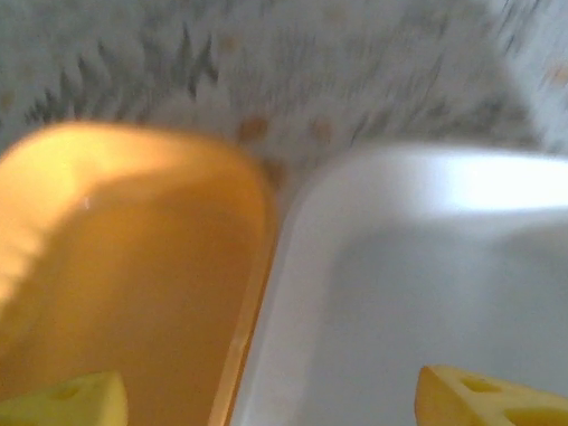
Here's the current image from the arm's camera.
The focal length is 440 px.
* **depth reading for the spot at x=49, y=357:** 23.9 centimeters
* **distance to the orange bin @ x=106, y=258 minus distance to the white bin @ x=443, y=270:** 3.4 centimeters
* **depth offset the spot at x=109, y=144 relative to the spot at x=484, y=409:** 16.3 centimeters
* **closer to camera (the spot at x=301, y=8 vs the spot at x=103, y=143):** the spot at x=103, y=143
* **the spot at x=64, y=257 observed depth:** 26.6 centimeters
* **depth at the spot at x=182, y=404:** 21.8 centimeters
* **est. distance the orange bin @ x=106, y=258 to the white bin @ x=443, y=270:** 19.3 centimeters
